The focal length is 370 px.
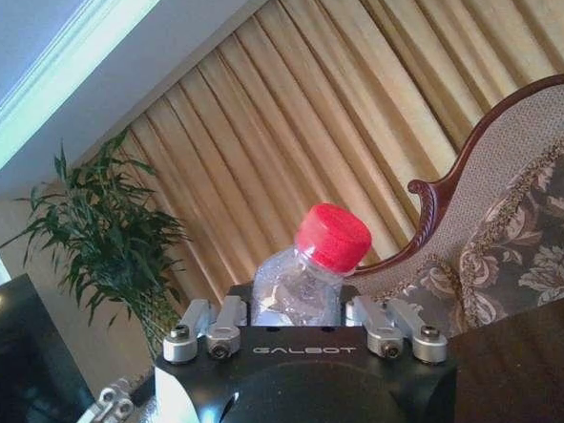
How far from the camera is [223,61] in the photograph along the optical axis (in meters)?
2.467

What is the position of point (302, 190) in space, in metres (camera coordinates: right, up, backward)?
(0.129, 0.136, -2.417)

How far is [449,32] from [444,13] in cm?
10.6

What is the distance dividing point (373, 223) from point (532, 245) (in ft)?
3.429

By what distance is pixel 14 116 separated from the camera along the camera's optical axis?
2.089 metres

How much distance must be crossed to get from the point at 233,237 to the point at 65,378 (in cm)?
131.4

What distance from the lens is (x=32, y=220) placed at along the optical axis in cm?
266.3

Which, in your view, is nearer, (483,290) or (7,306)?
(483,290)

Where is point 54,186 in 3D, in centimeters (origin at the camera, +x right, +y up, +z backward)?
(-181.9, 19.9, -292.9)

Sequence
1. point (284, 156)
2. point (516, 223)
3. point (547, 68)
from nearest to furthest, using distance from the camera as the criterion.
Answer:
point (516, 223)
point (547, 68)
point (284, 156)

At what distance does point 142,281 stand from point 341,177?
1322mm

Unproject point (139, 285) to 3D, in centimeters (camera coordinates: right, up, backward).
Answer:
(-80.6, -41.7, -210.0)

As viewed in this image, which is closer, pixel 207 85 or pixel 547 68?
pixel 547 68

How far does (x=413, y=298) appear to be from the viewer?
4.893 ft

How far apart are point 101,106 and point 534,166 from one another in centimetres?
225.9

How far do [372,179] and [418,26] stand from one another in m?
0.883

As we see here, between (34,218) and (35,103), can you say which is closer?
(35,103)

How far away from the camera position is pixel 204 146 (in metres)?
2.615

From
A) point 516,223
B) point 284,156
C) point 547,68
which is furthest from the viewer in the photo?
point 284,156

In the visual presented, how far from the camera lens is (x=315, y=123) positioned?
231.7cm

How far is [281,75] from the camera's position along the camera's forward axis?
2347mm

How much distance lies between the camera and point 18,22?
1.678m

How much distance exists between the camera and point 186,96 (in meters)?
2.606
